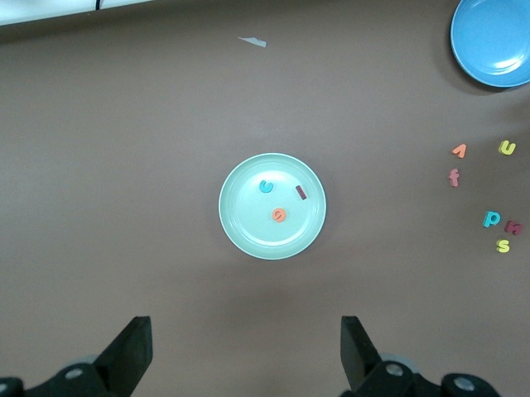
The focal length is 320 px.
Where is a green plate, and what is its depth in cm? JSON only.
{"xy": [269, 184], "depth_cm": 60.6}
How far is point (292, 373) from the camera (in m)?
0.632
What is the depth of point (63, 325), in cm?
63.4
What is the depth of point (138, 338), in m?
0.135
